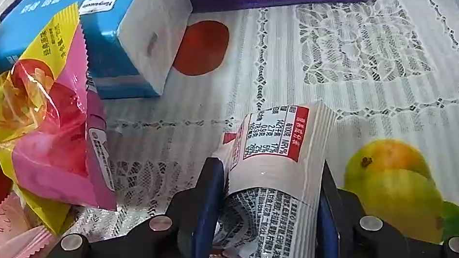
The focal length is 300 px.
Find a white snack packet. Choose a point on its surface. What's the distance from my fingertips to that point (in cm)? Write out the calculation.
Where the fingertips would meet: pixel (268, 173), depth ≈ 12.9 cm
White snack packet: pixel (274, 158), depth ≈ 9.6 cm
Ahead = object depth - fingertip depth = 9.6 - 12.9 = -3.3 cm
Right of the fingertips ≈ 0.2 cm
Down from the fingertips ≈ -1.5 cm
Straight-line distance = √(ahead² + right² + down²) = √((-3.3)² + 0.2² + (-1.5)²) = 3.6 cm
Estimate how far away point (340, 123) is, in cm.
14.1
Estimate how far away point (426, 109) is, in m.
0.14
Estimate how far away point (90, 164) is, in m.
0.10
